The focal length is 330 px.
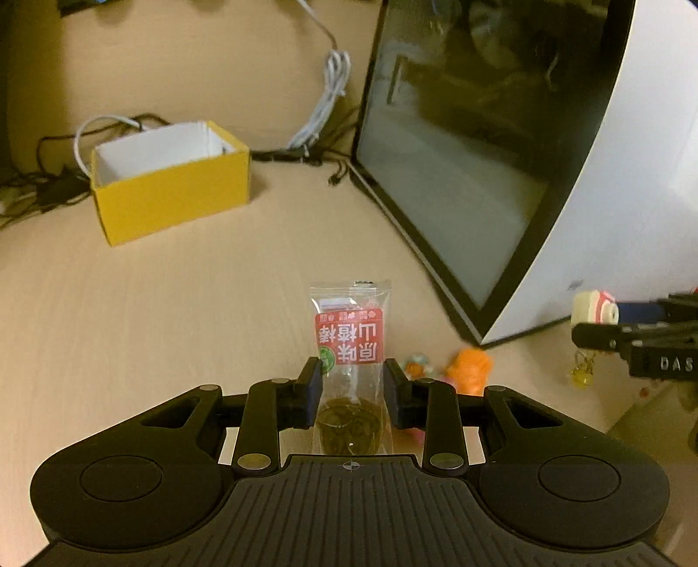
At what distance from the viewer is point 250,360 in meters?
0.216

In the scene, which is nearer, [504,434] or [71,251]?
[504,434]

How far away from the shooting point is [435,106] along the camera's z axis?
0.859 ft

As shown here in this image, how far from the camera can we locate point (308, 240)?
12.97 inches

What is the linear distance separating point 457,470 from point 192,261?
0.924 feet

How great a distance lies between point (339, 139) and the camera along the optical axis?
441 mm

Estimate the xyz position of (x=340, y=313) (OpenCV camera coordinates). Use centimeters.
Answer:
(-0.4, 1.1, 14.0)

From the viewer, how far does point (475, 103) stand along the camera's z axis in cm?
21.5

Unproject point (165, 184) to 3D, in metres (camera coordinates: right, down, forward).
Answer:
(-0.181, -0.103, 0.273)

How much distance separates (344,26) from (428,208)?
0.973 ft

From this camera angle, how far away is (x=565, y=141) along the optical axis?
0.149 meters

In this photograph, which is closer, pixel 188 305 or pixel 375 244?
pixel 188 305

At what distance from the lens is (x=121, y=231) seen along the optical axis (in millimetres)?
267

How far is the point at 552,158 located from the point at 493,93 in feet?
0.245

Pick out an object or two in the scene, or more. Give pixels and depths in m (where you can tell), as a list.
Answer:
- open yellow box [171,196]: 0.286 m
- white computer case [633,173]
- pale wood-grain table [152,305]: 0.229 m

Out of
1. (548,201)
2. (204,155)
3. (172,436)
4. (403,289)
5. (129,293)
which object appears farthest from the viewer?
(204,155)

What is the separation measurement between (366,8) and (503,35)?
0.269 meters

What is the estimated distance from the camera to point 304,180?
0.423 meters
